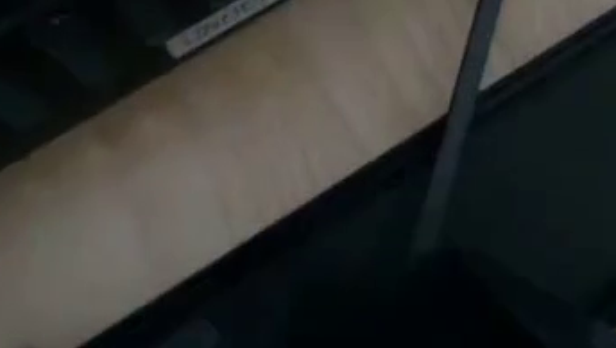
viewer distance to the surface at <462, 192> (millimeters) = 122
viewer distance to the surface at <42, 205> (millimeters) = 123
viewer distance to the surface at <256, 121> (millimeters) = 128
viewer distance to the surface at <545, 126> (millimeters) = 126
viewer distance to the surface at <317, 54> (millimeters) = 132
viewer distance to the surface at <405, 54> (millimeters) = 132
